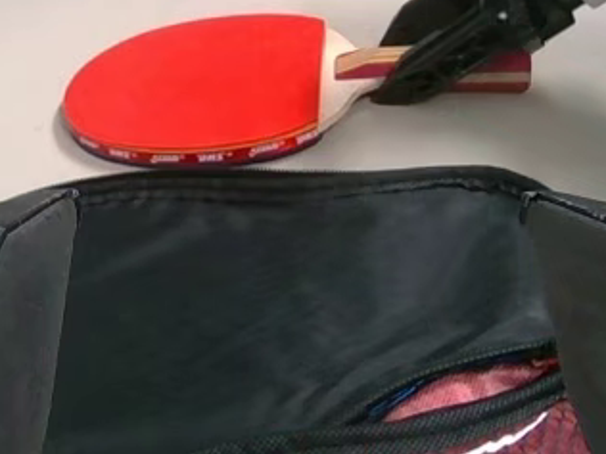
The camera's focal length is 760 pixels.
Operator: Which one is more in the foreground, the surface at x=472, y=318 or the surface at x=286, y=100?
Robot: surface at x=472, y=318
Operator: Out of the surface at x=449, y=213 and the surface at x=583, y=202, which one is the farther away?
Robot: surface at x=449, y=213
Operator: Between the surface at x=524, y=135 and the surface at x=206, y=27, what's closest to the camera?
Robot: surface at x=524, y=135
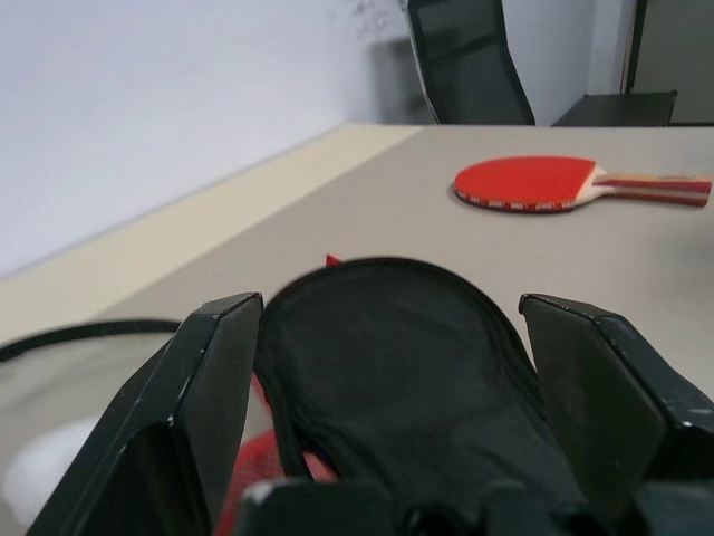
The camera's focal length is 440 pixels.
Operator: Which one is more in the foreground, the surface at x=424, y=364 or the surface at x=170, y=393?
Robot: surface at x=170, y=393
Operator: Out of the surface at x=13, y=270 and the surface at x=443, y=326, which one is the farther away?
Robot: surface at x=13, y=270
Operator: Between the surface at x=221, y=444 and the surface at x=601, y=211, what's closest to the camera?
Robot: surface at x=221, y=444
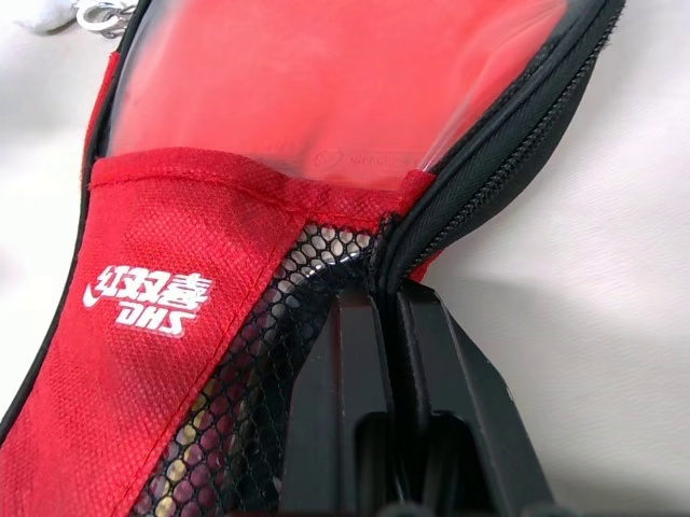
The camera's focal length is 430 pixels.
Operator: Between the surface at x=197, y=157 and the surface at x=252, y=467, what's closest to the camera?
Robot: surface at x=252, y=467
